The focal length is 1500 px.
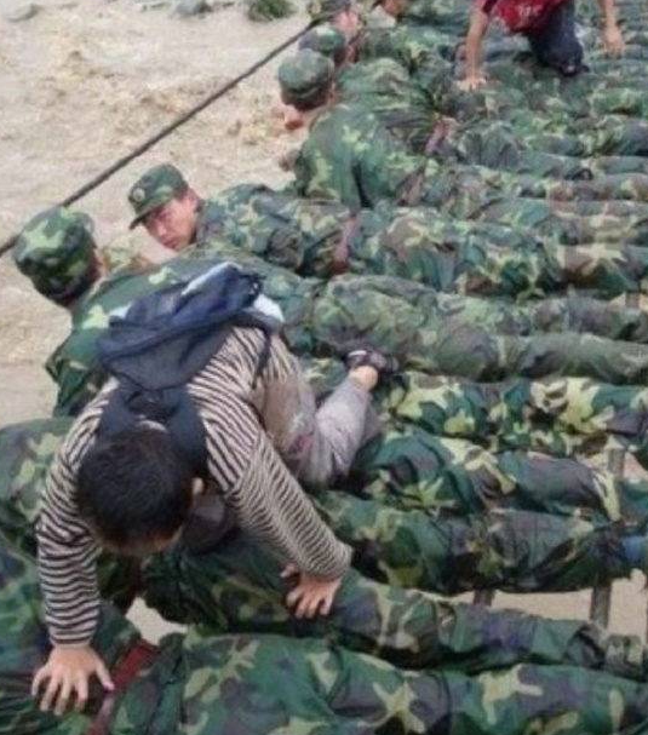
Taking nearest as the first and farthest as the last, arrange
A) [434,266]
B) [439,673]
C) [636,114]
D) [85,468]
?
[85,468] → [439,673] → [434,266] → [636,114]

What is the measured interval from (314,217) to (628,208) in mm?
952

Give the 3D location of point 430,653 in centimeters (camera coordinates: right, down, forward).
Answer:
(20, 53, 280)

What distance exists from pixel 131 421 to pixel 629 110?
3679 millimetres

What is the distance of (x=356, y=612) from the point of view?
280 cm

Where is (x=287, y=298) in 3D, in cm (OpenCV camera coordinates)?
(-9, -18, 386)

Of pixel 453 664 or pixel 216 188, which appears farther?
pixel 216 188

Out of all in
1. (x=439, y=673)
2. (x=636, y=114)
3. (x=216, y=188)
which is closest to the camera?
(x=439, y=673)

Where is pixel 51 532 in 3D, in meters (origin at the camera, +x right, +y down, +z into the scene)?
(-0.44, 0.27, 2.44)

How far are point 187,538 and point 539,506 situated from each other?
86 cm

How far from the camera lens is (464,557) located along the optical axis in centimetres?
310

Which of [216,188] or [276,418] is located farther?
[216,188]

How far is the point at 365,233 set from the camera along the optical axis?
4226 mm

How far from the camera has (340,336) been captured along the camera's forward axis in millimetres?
3778

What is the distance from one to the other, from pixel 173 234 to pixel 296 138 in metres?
4.87

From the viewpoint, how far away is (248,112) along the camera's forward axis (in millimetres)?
9388

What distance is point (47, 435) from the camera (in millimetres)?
2901

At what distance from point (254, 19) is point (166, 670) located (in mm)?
8758

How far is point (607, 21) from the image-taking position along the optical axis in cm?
588

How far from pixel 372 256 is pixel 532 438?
858mm

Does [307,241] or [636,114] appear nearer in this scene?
[307,241]

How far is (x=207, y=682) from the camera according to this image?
100 inches

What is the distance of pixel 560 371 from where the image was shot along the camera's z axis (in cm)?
371
